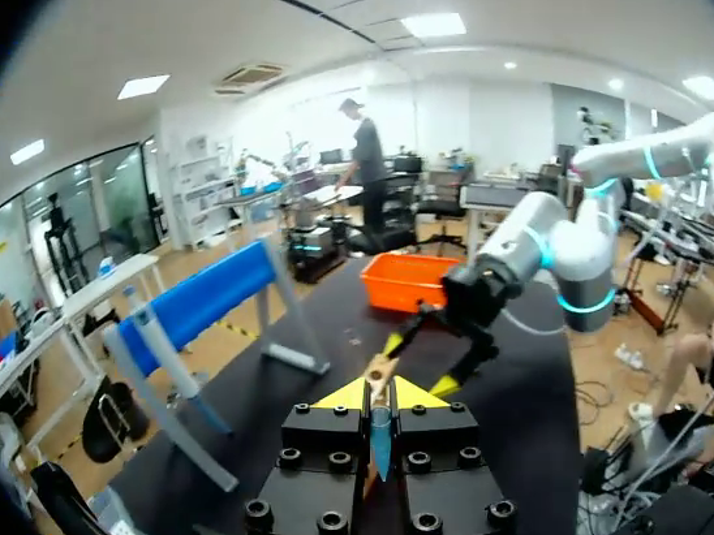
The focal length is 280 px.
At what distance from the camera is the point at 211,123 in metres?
4.042

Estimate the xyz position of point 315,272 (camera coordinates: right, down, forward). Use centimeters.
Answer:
(-40.2, 5.1, 269.7)

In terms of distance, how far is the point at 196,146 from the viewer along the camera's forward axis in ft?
12.398

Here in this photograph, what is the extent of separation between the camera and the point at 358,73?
152.34 inches

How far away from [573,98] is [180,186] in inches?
272.67

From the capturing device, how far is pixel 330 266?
281.7 centimetres

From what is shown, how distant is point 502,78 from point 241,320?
538.3 cm

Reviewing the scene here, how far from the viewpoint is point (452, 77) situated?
13.038 ft

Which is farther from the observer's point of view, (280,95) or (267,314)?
(280,95)

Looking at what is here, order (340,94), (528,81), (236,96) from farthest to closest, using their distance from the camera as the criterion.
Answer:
(340,94) > (236,96) > (528,81)

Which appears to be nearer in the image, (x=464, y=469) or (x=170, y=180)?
(x=464, y=469)

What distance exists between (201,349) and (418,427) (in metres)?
2.141

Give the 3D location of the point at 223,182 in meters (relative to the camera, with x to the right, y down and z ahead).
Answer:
(-2.415, -1.523, 4.406)

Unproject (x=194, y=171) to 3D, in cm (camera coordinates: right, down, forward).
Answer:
(-277.7, -164.1, 391.9)

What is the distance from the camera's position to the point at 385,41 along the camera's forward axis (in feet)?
8.775

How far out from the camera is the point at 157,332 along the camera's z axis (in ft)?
0.775

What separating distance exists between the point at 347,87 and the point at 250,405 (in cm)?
589.1

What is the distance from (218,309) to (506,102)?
210.94 inches

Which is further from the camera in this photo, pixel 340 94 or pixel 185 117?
pixel 340 94

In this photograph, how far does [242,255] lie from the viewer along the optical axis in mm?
389

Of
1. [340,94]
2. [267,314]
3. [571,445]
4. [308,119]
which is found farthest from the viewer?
[308,119]

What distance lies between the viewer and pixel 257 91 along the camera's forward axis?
4.040 m

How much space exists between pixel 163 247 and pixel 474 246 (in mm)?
5326
